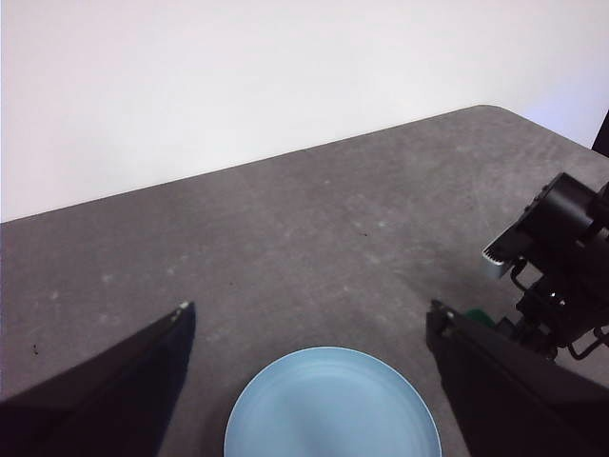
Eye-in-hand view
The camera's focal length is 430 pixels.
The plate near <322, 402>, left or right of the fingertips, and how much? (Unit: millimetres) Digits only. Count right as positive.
+11
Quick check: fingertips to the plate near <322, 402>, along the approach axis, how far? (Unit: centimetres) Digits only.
25.1
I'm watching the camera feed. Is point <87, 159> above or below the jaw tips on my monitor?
above
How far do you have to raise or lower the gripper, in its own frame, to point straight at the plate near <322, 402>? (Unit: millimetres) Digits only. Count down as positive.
+261
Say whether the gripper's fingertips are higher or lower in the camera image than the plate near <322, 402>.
higher
